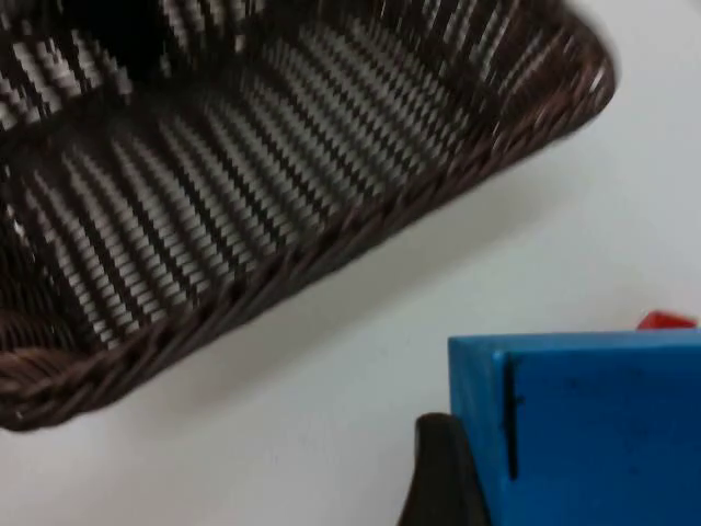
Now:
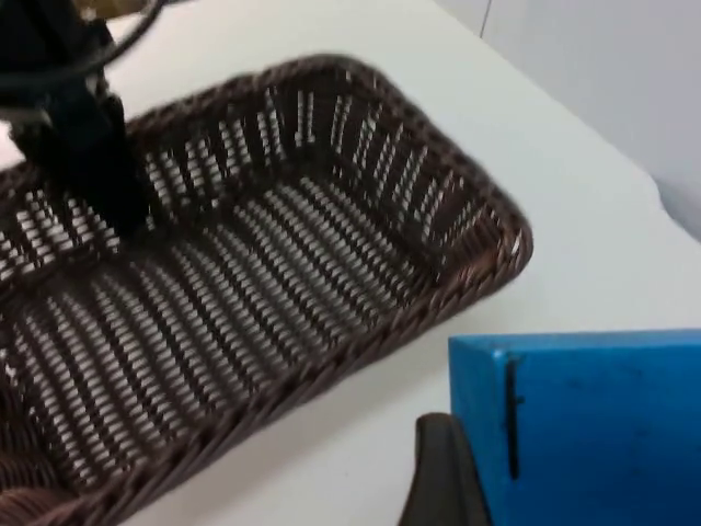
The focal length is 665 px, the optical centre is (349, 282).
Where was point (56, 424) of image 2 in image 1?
[72, 286]
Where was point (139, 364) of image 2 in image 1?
[161, 223]
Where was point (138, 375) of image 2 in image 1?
[160, 234]
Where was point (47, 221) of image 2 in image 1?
[51, 61]
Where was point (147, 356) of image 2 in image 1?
[169, 214]
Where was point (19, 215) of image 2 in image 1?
[17, 51]
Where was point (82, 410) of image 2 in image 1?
[100, 271]
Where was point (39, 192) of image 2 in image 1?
[38, 22]
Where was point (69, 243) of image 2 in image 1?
[77, 89]
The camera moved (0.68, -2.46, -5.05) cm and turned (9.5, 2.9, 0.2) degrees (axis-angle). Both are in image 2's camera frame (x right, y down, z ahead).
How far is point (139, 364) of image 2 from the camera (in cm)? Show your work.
Same point in image 1: (161, 223)
Lens distortion: small
Corrected for the turn = (161, 223) rotated by (-9.5, -2.9, -0.2) degrees = (124, 334)
Parallax in y = 334 − 364 = -30 px
Pixels from centre = 334 − 282 = 52 px
Depth = (focal length × move down − pixels from centre × move ahead) / parallax = (665 × (-2.46) − 52 × (-5.05)) / (-30) = (-1635.9 − (-262.6)) / (-30) = -1373.3 / (-30) = 45.8 cm
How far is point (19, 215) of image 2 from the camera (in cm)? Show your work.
Same point in image 1: (17, 51)
Lens distortion: small
Corrected for the turn = (17, 51) rotated by (-9.5, -2.9, -0.2) degrees = (-12, 166)
Parallax in y = 166 − 215 = -49 px
Pixels from centre = 166 − 282 = -116 px
Depth = (focal length × move down − pixels from centre × move ahead) / parallax = (665 × (-2.46) − (-116) × (-5.05)) / (-49) = (-1635.9 − 585.8) / (-49) = -2221.7 / (-49) = 45.3 cm
